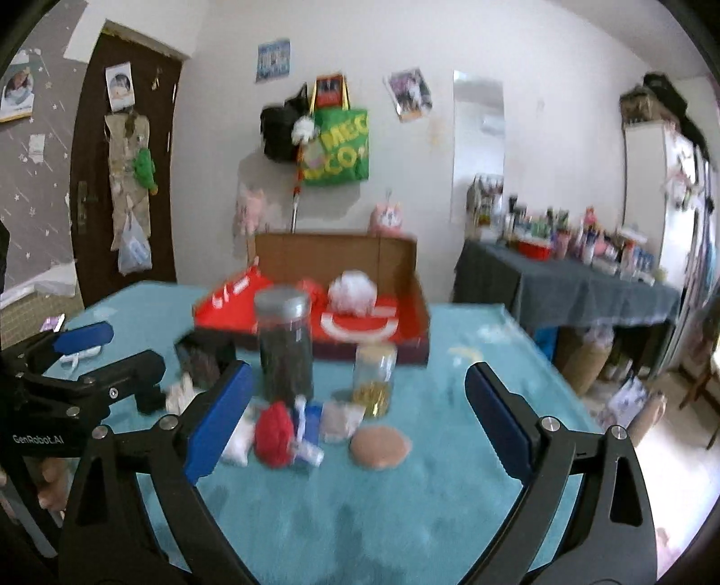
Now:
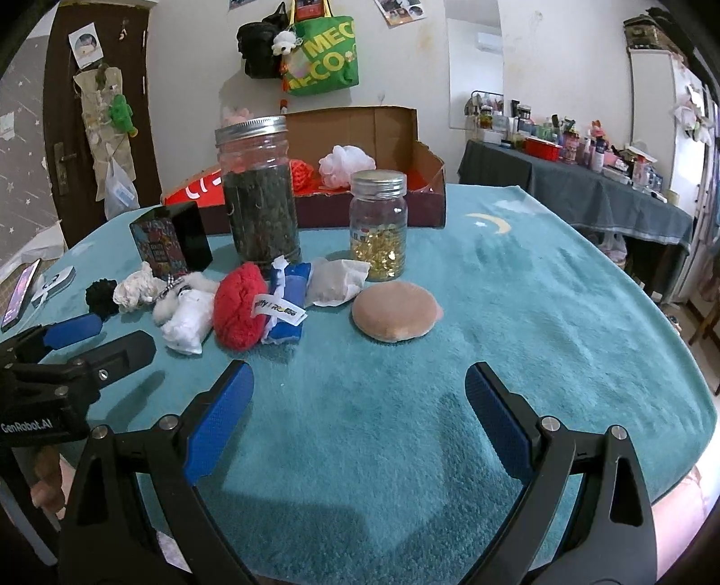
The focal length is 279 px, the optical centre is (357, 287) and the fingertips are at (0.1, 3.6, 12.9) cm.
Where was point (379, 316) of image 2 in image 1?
[368, 452]
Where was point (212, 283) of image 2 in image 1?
[251, 411]
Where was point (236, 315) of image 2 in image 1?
[276, 449]
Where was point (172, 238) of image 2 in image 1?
[214, 368]
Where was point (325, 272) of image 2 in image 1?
[333, 416]
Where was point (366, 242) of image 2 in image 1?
[364, 392]
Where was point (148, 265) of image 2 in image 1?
[189, 376]
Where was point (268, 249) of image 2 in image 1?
[291, 384]
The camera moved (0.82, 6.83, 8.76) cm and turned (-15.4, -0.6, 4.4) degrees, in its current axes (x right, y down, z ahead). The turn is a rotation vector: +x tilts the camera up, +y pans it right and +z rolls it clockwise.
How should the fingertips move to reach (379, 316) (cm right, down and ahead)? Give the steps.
In image 1: (368, 452)
Lens distortion: too large to triangulate
Estimated depth ≈ 16.3 cm
Right of the camera = (x - centre x) · depth / focal length = (379 - 357) · 16.3 / 279 = 1.3 cm
Down from the camera = (y - centre y) · depth / focal length = (316 - 287) · 16.3 / 279 = 1.7 cm
Offset = (right, down, depth) - fingertips = (1.3, 1.7, 16.3) - (0.1, 3.6, 12.9) = (1.2, -1.9, 3.4) cm
Would closing now pinch that exact spot? no
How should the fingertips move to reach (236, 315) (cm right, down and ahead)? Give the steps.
In image 1: (276, 449)
Lens distortion: too large to triangulate
Estimated depth ≈ 14.0 cm
Right of the camera ≈ -6.6 cm
Down from the camera ≈ 1.5 cm
Offset = (right, down, depth) - fingertips = (-6.6, 1.5, 14.0) - (0.1, 3.6, 12.9) = (-6.7, -2.1, 1.1) cm
Would closing now pinch that exact spot? no
